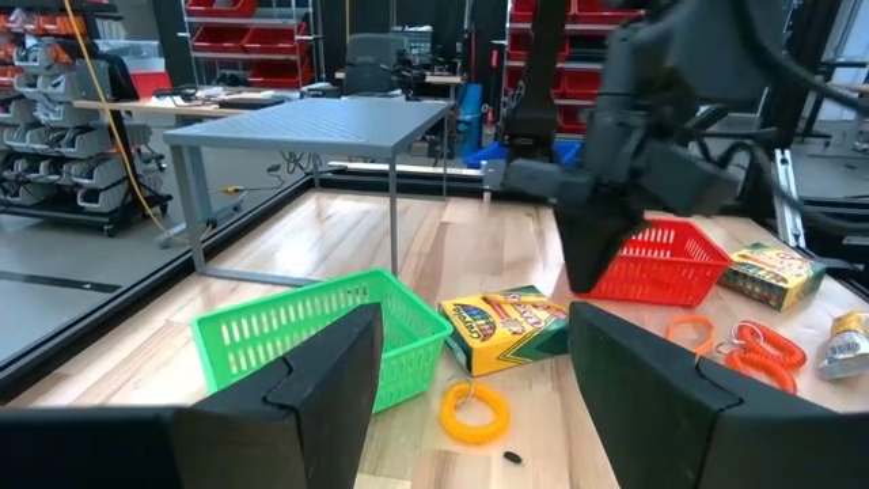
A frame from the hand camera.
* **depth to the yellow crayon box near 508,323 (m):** 0.362
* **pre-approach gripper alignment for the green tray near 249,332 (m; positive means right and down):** -0.152, +0.115
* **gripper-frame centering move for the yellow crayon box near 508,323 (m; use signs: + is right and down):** +0.047, +0.126
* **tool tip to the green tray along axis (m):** 0.190
